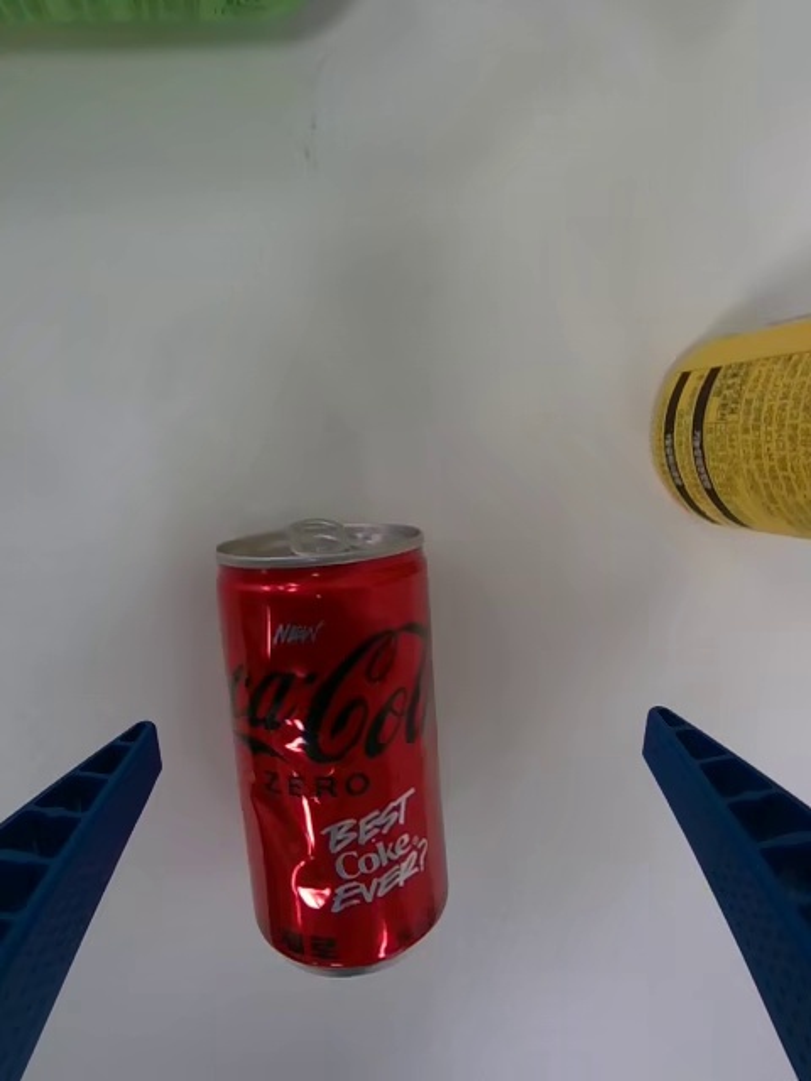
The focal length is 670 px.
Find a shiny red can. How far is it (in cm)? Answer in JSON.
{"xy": [335, 744], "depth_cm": 14.8}
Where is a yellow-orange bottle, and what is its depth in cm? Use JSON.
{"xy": [737, 426], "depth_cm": 17.7}
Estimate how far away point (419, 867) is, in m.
0.159
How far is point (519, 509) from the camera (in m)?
0.208
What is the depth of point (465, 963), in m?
0.223
